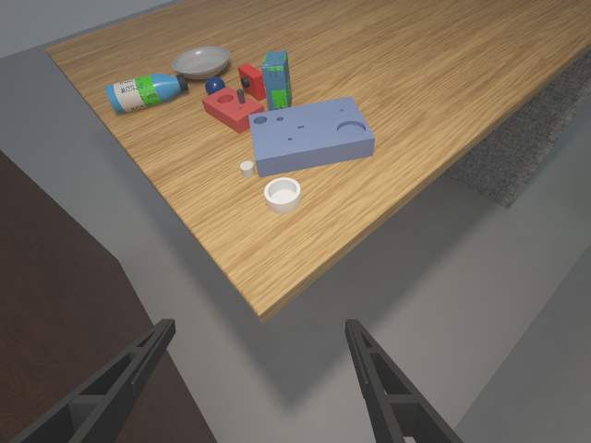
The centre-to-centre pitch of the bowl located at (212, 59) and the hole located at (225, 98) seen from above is 0.182 m.
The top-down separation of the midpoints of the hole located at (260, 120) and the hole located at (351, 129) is 0.147 m.
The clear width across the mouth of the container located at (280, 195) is 0.039 m.
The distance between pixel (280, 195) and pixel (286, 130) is 0.111 m.
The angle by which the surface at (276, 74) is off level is 90 deg.
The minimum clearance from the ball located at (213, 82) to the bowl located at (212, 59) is 0.036 m.
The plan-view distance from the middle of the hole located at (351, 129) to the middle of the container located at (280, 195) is 0.147 m.
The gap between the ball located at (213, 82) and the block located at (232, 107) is 0.006 m.
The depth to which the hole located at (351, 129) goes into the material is 0.007 m.
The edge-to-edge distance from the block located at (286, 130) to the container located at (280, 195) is 0.032 m.
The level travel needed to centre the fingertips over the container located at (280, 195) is 0.245 m.
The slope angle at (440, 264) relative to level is 0 deg.
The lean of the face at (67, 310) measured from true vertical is 0 deg.
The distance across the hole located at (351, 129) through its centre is 0.043 m.
